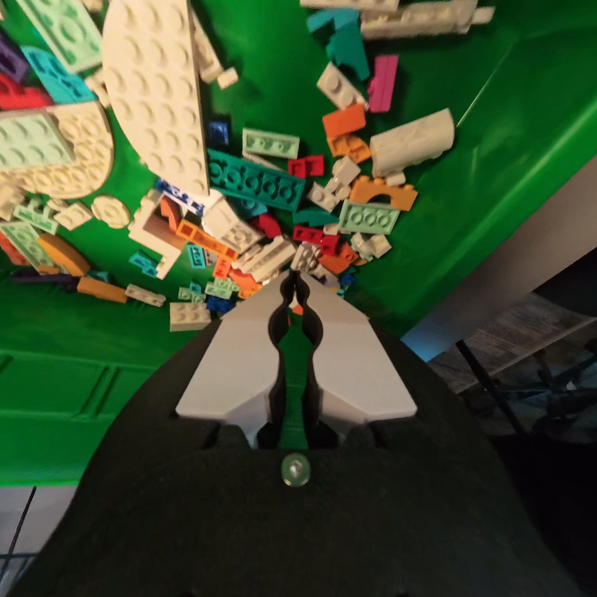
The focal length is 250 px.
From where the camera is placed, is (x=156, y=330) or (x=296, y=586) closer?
(x=296, y=586)

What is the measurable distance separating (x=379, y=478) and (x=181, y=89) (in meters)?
0.126

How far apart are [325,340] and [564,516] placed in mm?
163

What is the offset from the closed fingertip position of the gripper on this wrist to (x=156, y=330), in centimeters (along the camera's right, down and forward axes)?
(-8.9, 3.5, 0.5)

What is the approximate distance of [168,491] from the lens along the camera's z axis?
4.7 centimetres

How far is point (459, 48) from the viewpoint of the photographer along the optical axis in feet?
0.308

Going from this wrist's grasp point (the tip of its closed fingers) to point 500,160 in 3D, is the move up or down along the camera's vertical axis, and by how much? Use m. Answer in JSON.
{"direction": "up", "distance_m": 0.035}

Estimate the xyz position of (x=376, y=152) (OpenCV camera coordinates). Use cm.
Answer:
(3.3, -6.3, 10.7)

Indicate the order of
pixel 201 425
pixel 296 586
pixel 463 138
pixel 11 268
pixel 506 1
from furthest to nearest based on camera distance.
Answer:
1. pixel 11 268
2. pixel 463 138
3. pixel 506 1
4. pixel 201 425
5. pixel 296 586

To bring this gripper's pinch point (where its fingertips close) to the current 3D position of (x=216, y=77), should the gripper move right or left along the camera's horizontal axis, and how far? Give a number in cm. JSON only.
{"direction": "left", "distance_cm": 3.0}

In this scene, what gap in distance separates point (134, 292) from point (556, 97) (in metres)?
0.208

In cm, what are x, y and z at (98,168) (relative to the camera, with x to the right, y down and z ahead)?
(-8.6, -5.6, 10.8)

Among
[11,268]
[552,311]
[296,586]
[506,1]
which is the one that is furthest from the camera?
[552,311]

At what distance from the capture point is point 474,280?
0.182 meters

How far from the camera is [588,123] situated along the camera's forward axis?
0.237 ft

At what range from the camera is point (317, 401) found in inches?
2.94

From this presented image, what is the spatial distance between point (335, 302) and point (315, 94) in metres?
0.084

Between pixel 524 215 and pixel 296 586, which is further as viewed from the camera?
pixel 524 215

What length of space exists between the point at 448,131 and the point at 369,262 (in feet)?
0.234

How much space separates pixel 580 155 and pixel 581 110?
0.042 feet

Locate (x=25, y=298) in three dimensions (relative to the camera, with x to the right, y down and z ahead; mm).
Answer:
(-152, 0, 139)

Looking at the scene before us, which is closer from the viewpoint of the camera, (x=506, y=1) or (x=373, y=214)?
(x=506, y=1)

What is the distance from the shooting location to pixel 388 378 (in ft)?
0.242

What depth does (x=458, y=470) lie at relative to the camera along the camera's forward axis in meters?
0.054

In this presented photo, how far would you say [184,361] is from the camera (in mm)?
78

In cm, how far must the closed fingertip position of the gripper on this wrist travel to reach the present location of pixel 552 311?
199.5

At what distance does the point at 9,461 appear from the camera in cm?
10.1
